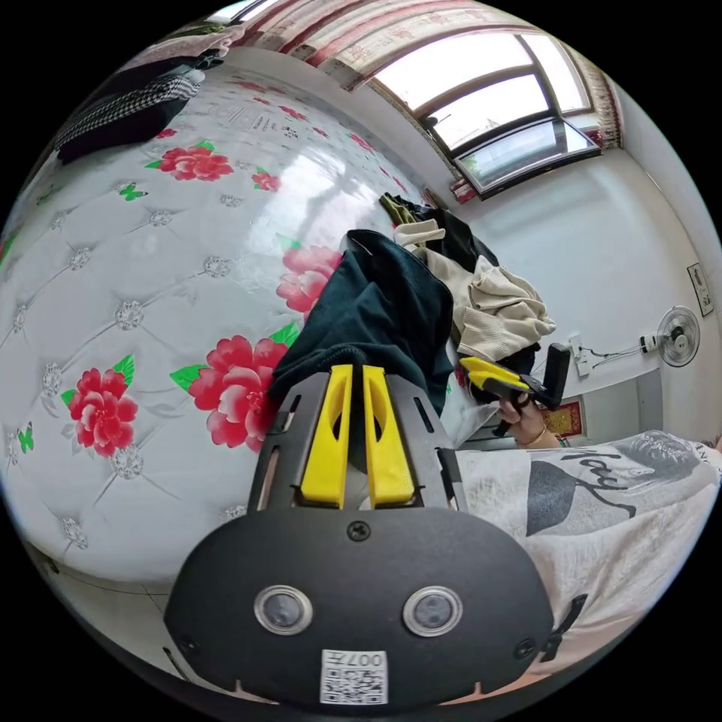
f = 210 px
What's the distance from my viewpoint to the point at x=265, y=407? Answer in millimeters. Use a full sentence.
The camera sees the point at x=265, y=407 at a depth of 249 millimeters.
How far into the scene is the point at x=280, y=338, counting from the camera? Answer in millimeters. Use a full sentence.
The depth of the point at x=280, y=338 is 290 millimeters.
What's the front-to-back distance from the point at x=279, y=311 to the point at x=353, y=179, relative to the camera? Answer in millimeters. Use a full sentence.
The additional distance from the camera to the point at x=353, y=179, beyond the point at x=279, y=311, is 355 millimeters.
